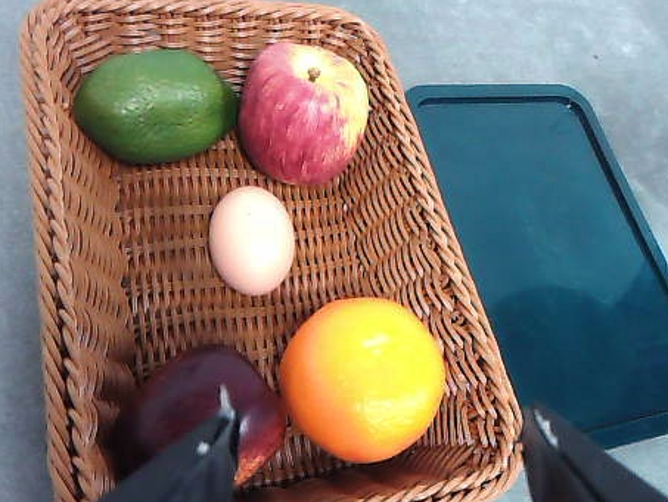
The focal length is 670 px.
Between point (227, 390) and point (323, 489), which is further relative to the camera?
point (323, 489)

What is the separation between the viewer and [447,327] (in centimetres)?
33.7

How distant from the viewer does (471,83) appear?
1.666ft

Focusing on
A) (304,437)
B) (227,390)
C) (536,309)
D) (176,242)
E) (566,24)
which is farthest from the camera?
(566,24)

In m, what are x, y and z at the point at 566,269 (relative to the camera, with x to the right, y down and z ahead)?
(0.155, 0.012, 0.437)

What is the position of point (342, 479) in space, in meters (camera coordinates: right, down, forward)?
(0.004, 0.108, 0.316)

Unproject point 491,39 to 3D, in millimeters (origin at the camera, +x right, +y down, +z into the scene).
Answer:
(128, -172, 541)

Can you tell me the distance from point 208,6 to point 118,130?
93 millimetres

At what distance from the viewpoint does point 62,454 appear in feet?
0.85

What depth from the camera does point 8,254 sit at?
35.8 centimetres

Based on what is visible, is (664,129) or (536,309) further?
(664,129)

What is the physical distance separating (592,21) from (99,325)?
1.625ft

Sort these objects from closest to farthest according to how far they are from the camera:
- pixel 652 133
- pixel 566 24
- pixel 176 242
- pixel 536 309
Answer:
pixel 176 242
pixel 536 309
pixel 652 133
pixel 566 24

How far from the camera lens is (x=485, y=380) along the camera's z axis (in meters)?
0.32

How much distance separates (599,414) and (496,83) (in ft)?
0.86

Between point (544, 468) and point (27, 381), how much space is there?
11.25 inches

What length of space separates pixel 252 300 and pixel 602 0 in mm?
457

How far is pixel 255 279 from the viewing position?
339 mm

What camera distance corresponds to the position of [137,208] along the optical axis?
0.38 meters

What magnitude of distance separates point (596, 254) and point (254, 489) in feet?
0.91

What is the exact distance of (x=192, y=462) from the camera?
104mm

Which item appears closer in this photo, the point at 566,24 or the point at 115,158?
the point at 115,158

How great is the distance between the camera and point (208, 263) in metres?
0.37
